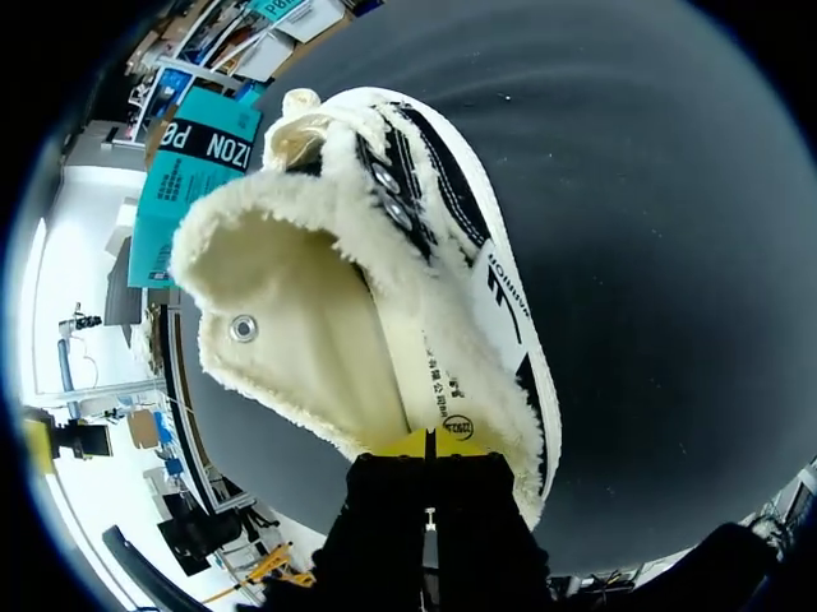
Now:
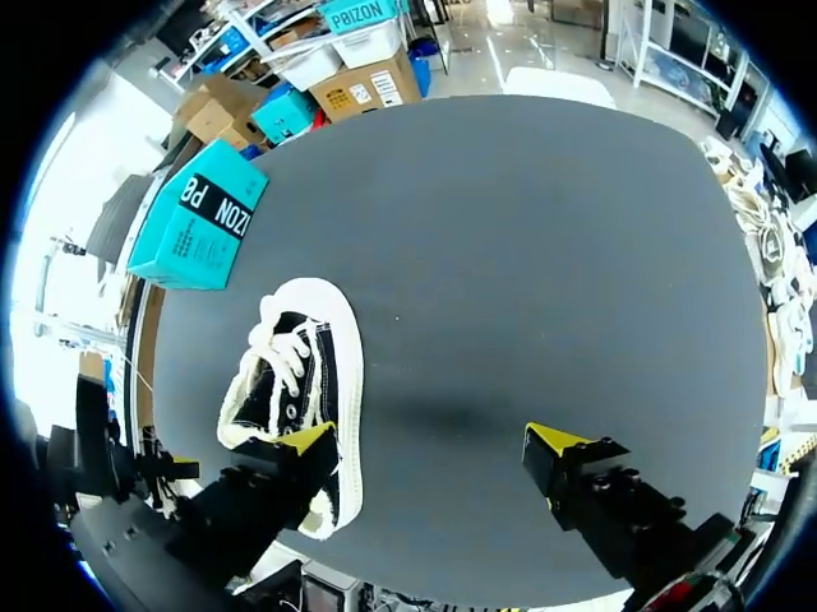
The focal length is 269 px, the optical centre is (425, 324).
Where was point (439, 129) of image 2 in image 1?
out of view
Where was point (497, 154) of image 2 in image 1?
out of view
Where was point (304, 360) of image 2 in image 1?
[385, 134]
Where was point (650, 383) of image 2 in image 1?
out of view
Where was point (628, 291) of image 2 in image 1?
out of view
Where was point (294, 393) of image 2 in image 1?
[383, 161]
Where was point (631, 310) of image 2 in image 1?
out of view
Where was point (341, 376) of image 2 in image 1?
[463, 161]
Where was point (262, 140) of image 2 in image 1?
hidden
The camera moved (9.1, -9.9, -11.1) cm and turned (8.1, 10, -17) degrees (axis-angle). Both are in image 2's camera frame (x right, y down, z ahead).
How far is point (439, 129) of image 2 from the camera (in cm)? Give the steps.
In image 1: out of view, so can't triangulate
Estimated depth ≈ 30.8 cm
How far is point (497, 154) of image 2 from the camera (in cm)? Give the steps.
In image 1: out of view, so can't triangulate
Estimated depth ≈ 27.4 cm
